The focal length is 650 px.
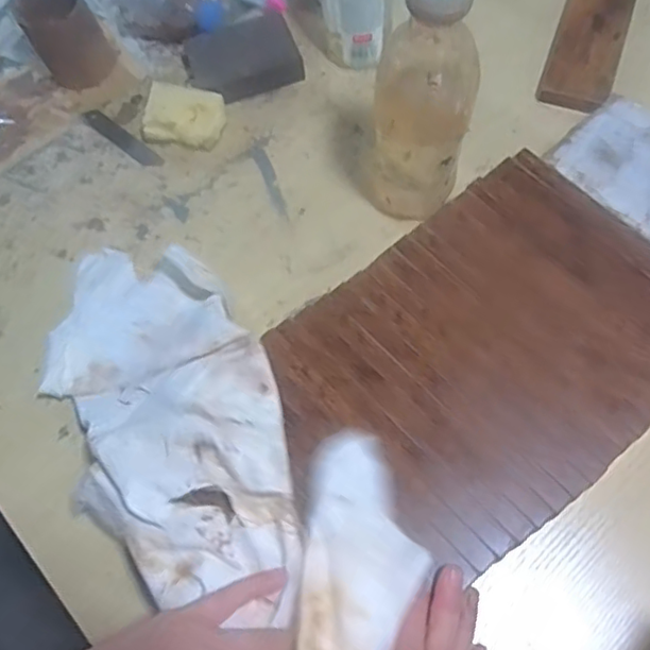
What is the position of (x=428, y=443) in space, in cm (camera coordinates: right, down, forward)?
(6.8, 7.8, 42.0)

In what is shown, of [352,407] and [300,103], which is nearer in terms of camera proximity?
[352,407]

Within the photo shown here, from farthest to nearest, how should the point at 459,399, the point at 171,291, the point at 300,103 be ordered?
the point at 300,103
the point at 171,291
the point at 459,399

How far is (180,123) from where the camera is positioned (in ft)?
1.98

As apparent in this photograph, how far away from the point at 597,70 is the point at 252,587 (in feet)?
1.77

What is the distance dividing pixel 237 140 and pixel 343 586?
41.6cm

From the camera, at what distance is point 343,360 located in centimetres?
45.0

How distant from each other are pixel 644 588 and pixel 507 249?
25.4cm

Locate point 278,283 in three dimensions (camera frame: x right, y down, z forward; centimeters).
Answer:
(-3.8, -3.4, 54.9)

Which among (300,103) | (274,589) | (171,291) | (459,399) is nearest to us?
(274,589)

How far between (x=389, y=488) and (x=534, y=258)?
7.77 inches

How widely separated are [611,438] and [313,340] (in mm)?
208

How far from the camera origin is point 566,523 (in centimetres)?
44.5

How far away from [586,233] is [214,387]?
0.29 meters

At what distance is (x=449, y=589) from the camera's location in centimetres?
36.9

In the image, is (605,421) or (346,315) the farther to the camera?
(346,315)

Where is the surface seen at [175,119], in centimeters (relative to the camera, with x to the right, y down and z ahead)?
(-13.2, -18.2, 60.2)

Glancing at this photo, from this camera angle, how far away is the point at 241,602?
375mm

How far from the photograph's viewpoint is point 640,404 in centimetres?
41.0

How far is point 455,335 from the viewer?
0.45m

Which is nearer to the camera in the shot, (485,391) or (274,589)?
(274,589)

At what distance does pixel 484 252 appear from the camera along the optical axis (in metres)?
0.47

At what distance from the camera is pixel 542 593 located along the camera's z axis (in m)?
0.43
